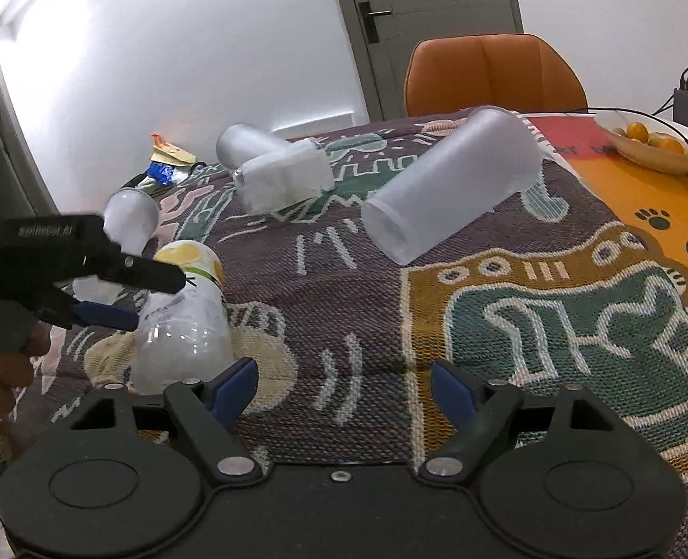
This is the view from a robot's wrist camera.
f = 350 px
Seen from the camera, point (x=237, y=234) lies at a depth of 379 mm.
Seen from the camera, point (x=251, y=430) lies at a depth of 180 mm.
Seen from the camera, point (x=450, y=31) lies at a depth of 1375 mm.
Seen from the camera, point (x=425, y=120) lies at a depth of 577 mm.
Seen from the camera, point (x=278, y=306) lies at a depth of 263 mm.
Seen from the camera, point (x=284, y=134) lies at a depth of 1798 mm.
